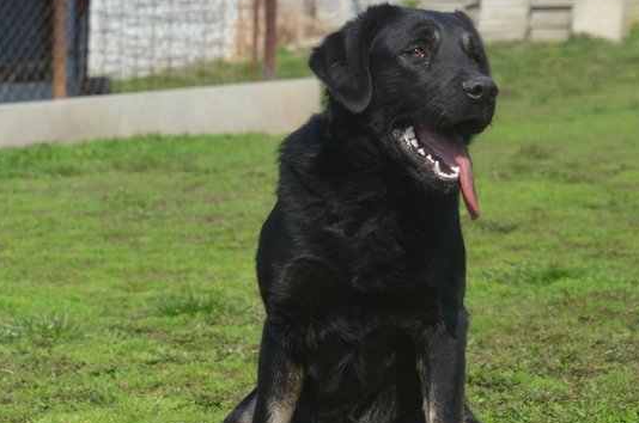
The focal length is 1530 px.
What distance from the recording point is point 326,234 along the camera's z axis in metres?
4.69

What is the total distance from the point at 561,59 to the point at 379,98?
15509mm

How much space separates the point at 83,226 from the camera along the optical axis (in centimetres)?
1052

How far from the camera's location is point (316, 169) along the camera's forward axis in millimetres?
4830

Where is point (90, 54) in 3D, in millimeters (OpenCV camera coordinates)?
(-2723, -1871, 18361)

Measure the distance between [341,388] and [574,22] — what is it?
18.2 metres

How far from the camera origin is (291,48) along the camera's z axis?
22531mm

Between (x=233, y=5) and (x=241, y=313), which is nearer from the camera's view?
(x=241, y=313)

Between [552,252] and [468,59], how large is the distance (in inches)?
188

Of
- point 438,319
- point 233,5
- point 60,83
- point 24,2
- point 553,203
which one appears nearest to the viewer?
point 438,319

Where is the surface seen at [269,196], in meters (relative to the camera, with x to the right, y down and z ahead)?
(-0.38, -0.11, 11.71)

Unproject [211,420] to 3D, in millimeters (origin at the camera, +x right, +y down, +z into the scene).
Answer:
(-430, 829, 6091)

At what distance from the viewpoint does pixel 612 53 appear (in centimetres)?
2050

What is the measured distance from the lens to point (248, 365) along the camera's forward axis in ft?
22.6

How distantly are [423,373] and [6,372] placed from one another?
2.78 m

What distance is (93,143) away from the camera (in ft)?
45.9

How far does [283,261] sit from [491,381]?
2060mm

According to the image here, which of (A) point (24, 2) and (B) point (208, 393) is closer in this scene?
(B) point (208, 393)

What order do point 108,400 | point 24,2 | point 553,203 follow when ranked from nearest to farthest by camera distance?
point 108,400
point 553,203
point 24,2

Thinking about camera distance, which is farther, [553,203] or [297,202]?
[553,203]

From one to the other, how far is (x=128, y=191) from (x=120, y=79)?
590 centimetres

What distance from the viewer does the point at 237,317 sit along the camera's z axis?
309 inches

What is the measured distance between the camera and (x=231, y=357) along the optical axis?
23.1ft
